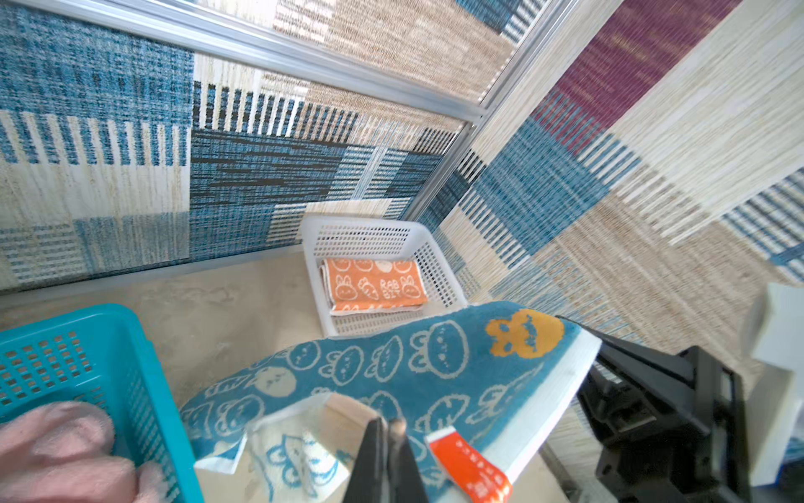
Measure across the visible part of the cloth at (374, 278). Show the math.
Real size: about 12.3 cm
Opposite edges: (373, 260), (376, 312)
Apparent size = sqrt((376 - 373)^2 + (312 - 260)^2) = 52 px
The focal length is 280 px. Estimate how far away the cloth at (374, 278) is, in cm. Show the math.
Distance from the camera = focal length * real size / apparent size = 280 * 12.3 / 52 = 66.2 cm
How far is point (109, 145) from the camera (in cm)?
33.4
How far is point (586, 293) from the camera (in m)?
0.56
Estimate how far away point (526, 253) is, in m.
0.64
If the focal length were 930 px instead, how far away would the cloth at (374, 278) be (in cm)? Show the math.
Distance from the camera = focal length * real size / apparent size = 930 * 12.3 / 52 = 220.0 cm
